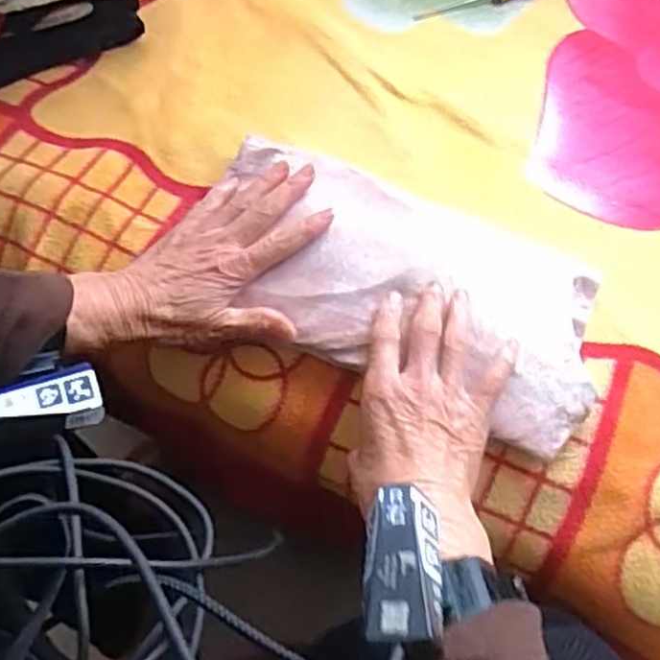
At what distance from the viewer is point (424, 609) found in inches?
12.11

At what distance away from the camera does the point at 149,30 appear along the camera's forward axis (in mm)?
659

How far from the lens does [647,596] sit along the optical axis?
0.447 meters

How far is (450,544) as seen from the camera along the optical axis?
1.206 feet

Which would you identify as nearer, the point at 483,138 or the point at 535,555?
the point at 535,555

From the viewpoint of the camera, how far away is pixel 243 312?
0.495 metres

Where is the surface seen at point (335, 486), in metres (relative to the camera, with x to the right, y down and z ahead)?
(0.005, 0.106, 0.510)

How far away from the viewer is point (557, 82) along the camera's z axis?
627 millimetres

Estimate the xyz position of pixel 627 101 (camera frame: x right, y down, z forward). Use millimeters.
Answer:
(277, -213, 617)

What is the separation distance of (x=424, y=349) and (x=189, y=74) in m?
0.359

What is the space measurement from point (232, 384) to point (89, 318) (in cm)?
11.0

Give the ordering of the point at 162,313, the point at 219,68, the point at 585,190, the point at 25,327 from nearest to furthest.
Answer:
the point at 25,327 → the point at 162,313 → the point at 585,190 → the point at 219,68

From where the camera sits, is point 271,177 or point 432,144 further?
point 432,144

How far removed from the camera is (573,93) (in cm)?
62.5

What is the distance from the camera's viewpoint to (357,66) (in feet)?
2.068

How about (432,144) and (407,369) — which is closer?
(407,369)

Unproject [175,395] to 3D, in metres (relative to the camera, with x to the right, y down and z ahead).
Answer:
(-0.114, 0.046, 0.544)

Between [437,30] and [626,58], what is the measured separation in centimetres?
18.7

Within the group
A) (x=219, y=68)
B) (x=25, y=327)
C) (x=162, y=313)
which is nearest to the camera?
(x=25, y=327)

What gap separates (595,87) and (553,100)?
0.048m

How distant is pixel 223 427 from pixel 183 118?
0.264 m

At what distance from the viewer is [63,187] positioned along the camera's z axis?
56.7cm

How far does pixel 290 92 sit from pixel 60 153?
0.201 meters
